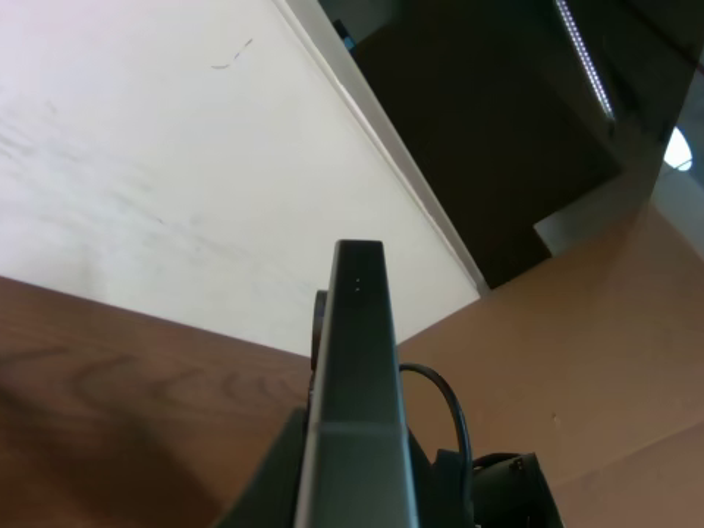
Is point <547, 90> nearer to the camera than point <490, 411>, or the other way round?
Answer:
point <547, 90>
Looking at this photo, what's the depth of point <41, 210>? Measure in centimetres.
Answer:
40.4
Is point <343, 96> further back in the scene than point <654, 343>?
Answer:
no
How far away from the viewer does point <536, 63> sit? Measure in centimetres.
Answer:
58.3
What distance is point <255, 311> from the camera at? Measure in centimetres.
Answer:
72.2
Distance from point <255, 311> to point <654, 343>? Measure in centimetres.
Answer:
76.3
